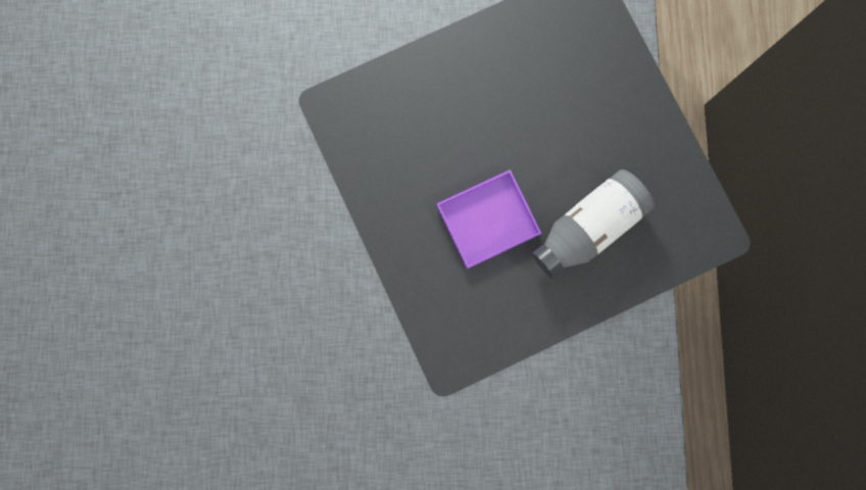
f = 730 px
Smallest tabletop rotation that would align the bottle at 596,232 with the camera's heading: 52 deg
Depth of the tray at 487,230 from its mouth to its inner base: 11 mm
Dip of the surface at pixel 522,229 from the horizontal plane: 0 deg
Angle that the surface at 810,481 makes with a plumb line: 0 deg
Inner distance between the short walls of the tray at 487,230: 75 mm
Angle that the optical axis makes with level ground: 83 deg
